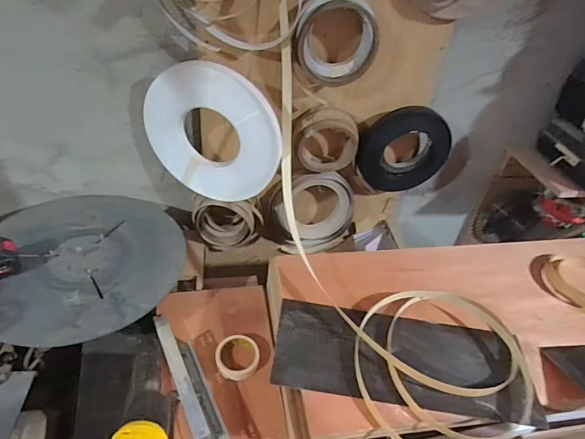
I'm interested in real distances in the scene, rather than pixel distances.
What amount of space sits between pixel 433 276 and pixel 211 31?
0.763 meters

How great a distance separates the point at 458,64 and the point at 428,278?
54.5cm

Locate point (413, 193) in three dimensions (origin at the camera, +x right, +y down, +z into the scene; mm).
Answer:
(410, -90, 1344)

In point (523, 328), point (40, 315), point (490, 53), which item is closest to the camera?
point (40, 315)

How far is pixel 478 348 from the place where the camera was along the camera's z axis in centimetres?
81.4

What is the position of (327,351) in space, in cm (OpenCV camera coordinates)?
(6.7, 25.2, 76.6)

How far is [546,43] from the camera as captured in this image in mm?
1072

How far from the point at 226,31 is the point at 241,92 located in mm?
146

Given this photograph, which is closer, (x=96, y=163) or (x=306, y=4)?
(x=306, y=4)

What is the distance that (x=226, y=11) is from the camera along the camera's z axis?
847 millimetres

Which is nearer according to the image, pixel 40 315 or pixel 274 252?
pixel 40 315

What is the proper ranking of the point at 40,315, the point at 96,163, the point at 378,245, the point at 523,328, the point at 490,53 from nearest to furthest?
the point at 40,315 → the point at 523,328 → the point at 490,53 → the point at 96,163 → the point at 378,245

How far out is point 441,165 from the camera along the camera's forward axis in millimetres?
1183

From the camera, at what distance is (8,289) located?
0.830 m

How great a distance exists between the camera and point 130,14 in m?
0.851

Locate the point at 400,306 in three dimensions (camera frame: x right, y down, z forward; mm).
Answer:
(231, 186, 860)

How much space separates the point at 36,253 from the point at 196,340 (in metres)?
0.425

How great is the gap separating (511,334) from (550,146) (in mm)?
622

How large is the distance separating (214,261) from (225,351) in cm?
48.0

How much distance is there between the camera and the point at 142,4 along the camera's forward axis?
845 millimetres

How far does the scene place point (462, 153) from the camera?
1261 millimetres

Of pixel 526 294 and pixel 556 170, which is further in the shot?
pixel 556 170

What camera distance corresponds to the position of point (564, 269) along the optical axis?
1044mm
